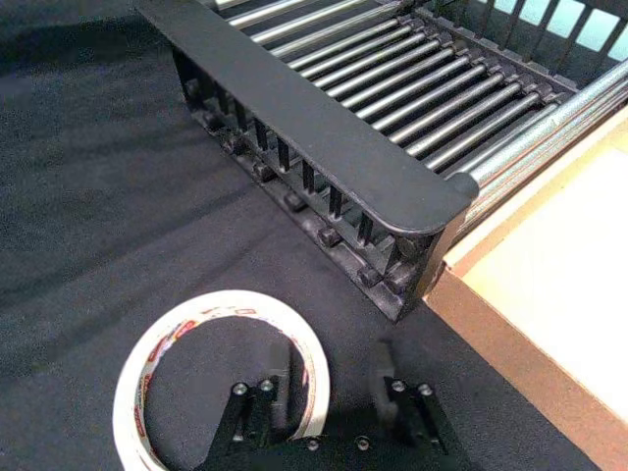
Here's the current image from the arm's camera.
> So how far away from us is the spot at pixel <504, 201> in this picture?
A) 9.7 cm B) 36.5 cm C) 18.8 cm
C
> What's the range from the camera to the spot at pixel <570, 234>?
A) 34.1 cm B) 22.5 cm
B
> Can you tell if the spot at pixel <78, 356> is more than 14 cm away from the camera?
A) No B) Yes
B
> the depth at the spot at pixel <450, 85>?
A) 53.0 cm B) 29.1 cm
B
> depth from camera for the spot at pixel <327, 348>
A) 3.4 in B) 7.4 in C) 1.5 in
B
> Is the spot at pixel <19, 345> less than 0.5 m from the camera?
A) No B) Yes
B
